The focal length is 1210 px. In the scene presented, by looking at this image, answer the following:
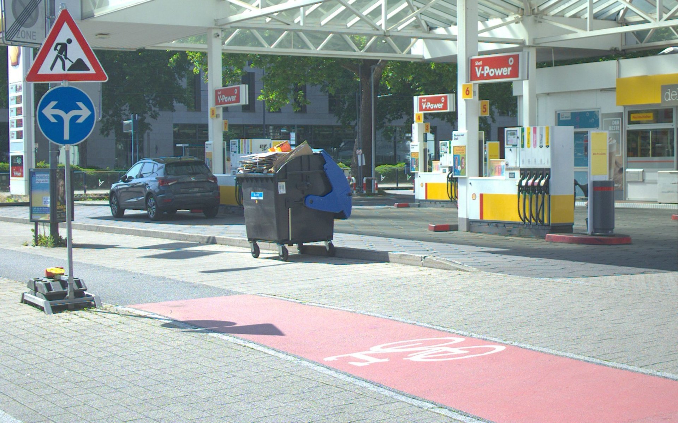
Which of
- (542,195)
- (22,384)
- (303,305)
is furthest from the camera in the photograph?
(542,195)

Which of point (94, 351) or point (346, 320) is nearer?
point (94, 351)

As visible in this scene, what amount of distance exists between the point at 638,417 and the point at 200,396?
2.81 meters

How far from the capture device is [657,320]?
10354mm

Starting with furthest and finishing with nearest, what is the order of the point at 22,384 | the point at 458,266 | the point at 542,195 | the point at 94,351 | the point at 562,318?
the point at 542,195 > the point at 458,266 > the point at 562,318 > the point at 94,351 > the point at 22,384

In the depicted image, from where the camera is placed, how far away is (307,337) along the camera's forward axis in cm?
1026

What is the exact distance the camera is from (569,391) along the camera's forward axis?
7.70m

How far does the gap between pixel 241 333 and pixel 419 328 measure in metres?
1.53

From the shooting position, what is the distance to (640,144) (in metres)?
36.0

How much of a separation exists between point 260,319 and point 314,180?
5.48 m

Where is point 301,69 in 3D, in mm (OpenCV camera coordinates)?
(-1374, -5408, 47705)

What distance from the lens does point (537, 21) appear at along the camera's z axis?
124 feet

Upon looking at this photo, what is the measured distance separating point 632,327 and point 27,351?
16.4 feet

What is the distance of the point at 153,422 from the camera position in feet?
23.9

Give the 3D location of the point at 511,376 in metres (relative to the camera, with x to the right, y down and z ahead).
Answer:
(1.18, 1.14, 8.21)

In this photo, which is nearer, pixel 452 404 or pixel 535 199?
pixel 452 404

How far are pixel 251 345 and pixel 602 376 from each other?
2.96 m

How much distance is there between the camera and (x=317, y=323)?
11.1 metres

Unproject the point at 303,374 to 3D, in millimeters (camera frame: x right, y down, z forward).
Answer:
(-234, 1184, 8626)

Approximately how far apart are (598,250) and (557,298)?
23.6 feet

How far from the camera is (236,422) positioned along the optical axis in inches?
287

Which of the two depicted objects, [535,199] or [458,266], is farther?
[535,199]

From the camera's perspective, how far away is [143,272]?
15.9 metres
